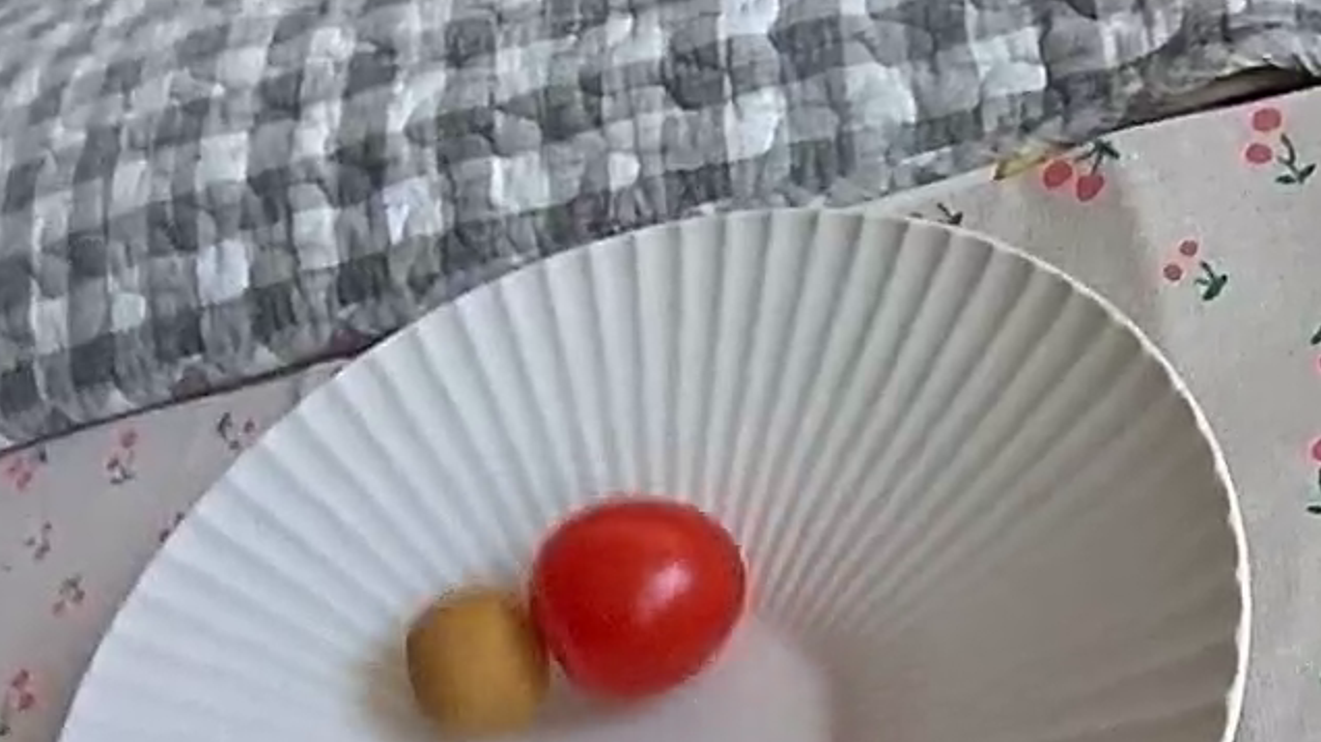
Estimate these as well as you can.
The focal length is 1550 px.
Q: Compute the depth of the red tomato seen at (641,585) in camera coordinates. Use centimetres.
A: roughly 27 centimetres
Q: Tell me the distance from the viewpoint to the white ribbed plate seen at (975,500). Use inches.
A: roughly 11 inches
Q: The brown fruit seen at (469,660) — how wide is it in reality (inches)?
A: roughly 1 inch
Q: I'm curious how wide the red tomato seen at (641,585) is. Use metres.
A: roughly 0.04 metres
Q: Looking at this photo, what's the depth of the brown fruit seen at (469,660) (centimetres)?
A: roughly 27 centimetres
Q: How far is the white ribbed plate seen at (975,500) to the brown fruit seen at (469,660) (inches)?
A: roughly 4 inches
